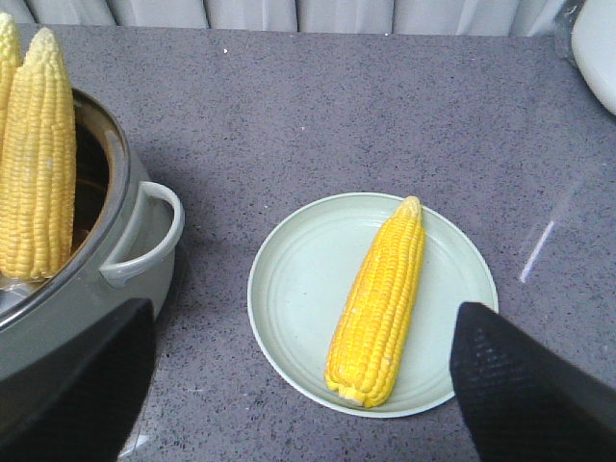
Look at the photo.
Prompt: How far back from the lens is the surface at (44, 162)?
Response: 12.9 inches

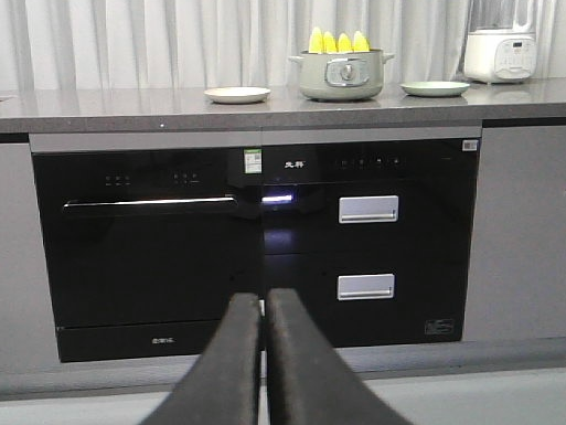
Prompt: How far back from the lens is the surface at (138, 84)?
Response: 77.5 inches

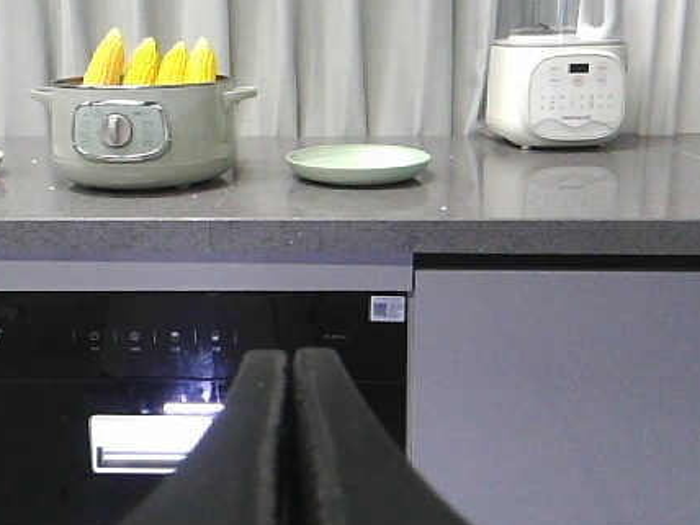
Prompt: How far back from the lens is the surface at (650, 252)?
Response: 35.3 inches

